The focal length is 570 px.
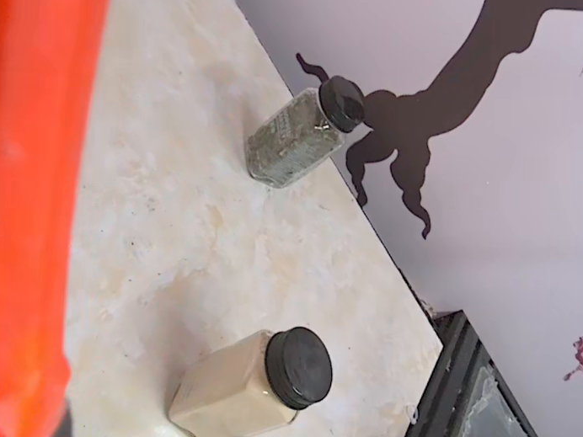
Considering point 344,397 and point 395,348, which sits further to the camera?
point 395,348

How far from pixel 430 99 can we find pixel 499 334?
28.6 cm

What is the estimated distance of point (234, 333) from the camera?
0.428 m

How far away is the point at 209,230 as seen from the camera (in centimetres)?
45.5

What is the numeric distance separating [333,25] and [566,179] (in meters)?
0.299

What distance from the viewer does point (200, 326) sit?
1.338ft

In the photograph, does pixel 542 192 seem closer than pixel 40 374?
No

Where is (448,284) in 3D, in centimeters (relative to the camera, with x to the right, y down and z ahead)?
(19.8, 8.0, 71.0)

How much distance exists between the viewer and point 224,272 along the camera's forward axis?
1.472 ft

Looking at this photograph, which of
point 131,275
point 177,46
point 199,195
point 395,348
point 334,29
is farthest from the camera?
point 334,29

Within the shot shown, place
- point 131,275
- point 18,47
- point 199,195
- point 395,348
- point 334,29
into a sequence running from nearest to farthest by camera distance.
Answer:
1. point 18,47
2. point 131,275
3. point 199,195
4. point 395,348
5. point 334,29

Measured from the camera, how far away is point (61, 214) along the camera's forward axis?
4.9 cm

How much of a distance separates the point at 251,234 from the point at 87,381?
20.0 centimetres

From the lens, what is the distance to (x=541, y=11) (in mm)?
568

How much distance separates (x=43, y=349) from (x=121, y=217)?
359 mm

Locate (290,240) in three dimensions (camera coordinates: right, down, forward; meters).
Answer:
(-0.001, 0.021, 0.525)

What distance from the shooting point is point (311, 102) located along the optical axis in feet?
1.572

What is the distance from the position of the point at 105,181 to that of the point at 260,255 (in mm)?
146

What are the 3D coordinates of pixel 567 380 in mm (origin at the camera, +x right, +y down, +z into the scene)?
(341, 189, 682)

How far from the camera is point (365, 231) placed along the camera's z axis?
626 mm

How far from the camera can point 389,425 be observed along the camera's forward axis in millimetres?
518

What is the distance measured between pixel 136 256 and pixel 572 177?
459 mm

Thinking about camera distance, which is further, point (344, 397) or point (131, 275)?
point (344, 397)
